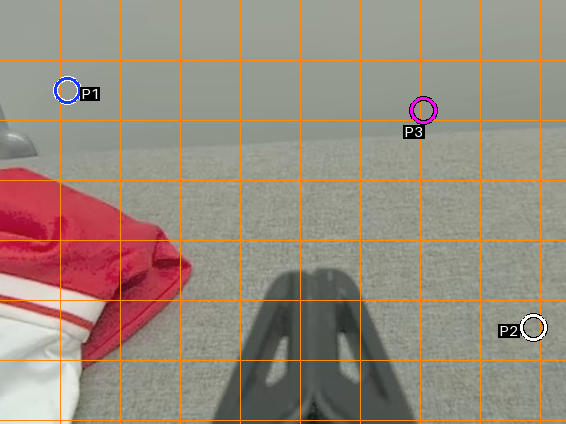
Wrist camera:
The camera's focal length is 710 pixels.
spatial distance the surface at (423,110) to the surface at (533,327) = 433 millimetres.
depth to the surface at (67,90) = 740 millimetres.
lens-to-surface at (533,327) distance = 299 millimetres.
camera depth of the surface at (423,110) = 704 millimetres.
